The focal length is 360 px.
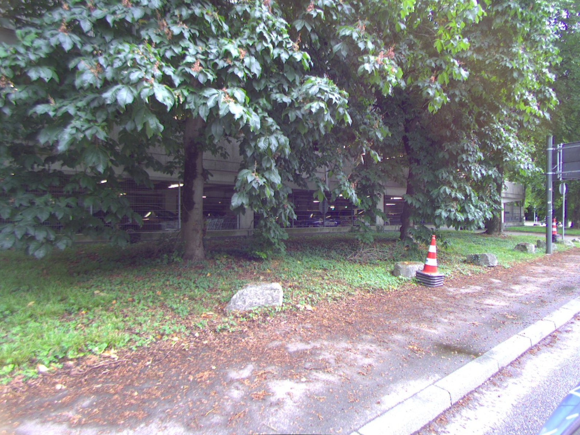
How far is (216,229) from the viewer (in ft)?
40.5

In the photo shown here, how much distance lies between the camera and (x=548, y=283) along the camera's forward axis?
7332mm

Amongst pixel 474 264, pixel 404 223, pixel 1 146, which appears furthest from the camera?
pixel 404 223

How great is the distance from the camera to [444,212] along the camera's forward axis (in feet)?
26.3

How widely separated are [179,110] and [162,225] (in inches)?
346

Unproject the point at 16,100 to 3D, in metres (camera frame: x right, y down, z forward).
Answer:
(-2.87, -1.18, 3.79)

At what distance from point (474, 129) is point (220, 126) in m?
7.52

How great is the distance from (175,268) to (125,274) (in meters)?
0.86

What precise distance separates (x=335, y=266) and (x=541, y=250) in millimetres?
9129

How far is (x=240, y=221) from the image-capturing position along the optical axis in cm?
1306

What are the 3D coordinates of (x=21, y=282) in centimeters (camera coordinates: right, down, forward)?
(-373, 87, 503)

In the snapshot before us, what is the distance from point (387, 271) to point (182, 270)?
4.19 meters

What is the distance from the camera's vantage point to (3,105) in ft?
13.4

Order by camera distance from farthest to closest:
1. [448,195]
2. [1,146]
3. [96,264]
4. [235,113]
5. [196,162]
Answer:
1. [448,195]
2. [196,162]
3. [96,264]
4. [1,146]
5. [235,113]

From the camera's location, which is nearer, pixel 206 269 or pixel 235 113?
pixel 235 113

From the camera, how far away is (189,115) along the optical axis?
3.48 m

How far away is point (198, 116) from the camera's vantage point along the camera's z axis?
3.29 m

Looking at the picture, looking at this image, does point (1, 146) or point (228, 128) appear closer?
point (228, 128)

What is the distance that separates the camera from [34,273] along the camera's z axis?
5.41 meters

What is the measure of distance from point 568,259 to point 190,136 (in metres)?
11.7

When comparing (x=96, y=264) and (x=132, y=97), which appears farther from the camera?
(x=96, y=264)

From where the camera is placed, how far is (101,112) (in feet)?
11.1

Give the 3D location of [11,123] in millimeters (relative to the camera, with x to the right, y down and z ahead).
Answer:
(-3198, -1041, 4135)
